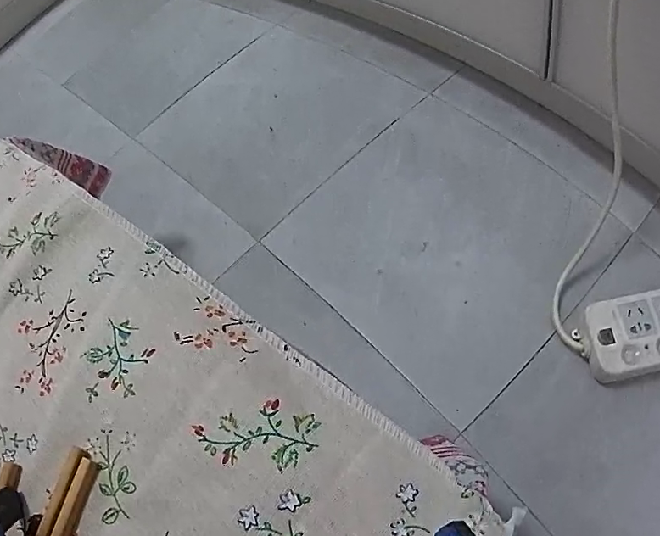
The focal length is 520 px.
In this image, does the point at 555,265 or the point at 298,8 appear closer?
the point at 555,265

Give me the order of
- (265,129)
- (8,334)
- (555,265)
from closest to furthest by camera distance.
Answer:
(8,334)
(555,265)
(265,129)

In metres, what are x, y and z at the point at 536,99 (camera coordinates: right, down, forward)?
(0.258, -0.215, 0.587)

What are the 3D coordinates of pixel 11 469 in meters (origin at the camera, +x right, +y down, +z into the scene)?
(-0.164, 0.100, 0.219)

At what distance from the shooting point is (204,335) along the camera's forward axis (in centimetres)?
23.8

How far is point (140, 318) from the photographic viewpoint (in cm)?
24.7

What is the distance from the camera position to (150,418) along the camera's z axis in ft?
0.72

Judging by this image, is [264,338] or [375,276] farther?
[375,276]

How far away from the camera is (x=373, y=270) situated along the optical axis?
544 mm

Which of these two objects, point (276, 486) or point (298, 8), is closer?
point (276, 486)

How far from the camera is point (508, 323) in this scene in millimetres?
489

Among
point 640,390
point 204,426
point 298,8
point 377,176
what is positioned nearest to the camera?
point 204,426

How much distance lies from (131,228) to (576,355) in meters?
0.41

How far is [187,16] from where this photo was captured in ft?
2.86

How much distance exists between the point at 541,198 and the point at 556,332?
15.5 centimetres

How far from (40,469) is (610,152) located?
645 millimetres

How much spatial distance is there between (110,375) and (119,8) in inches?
39.92

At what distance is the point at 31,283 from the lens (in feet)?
0.91

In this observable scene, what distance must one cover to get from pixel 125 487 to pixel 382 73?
623 millimetres

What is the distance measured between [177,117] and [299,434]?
2.069 feet

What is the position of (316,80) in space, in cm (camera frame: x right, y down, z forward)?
(-0.8, -26.2, 70.1)

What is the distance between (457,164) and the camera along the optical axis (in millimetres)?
587

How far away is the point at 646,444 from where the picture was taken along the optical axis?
0.41m
